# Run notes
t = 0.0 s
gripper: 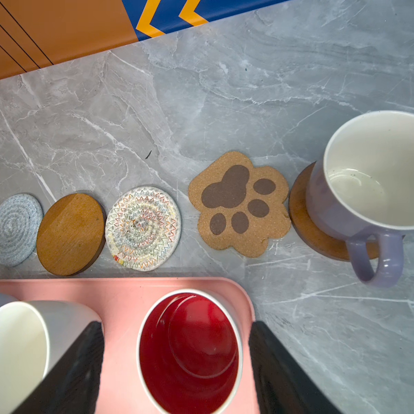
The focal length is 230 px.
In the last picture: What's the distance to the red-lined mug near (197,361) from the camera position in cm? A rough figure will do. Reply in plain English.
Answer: It's 24 centimetres away.
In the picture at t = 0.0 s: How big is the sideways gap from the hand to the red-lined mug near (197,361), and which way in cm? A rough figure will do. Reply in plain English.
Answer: Just about 2 centimetres to the right.
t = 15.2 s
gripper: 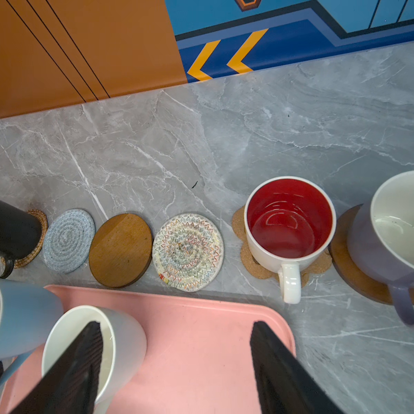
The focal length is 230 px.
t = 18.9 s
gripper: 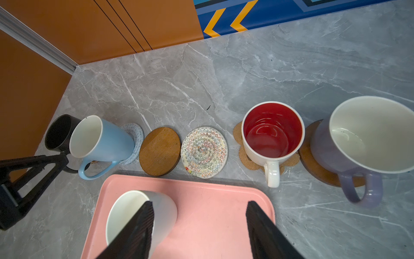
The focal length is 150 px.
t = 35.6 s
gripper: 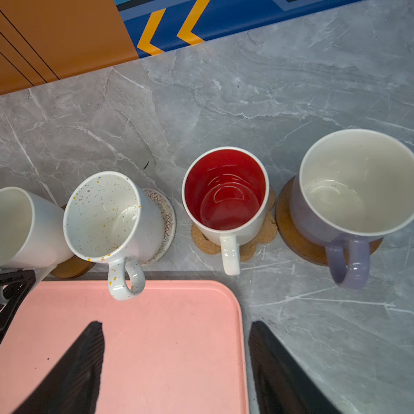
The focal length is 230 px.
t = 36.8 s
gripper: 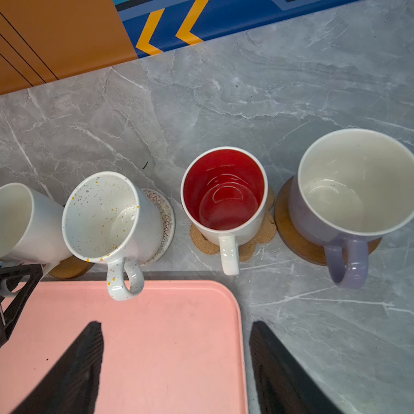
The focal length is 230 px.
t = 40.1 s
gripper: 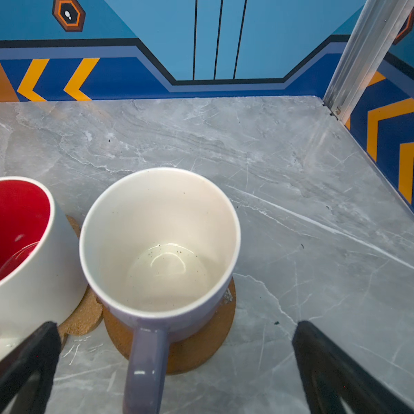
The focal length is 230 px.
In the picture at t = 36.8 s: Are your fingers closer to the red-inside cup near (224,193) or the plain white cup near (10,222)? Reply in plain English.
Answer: The red-inside cup is nearest.
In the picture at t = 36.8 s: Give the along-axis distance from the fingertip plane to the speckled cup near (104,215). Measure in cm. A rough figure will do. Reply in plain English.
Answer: The speckled cup near (104,215) is 21 centimetres ahead.
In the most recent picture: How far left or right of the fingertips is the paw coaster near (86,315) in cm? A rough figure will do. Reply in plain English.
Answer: Roughly 7 centimetres to the left for the paw coaster near (86,315).
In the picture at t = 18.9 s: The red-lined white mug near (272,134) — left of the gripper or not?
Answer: no
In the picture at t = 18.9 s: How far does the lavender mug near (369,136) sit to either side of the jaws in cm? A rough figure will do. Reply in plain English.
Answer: Roughly 25 centimetres to the right for the lavender mug near (369,136).
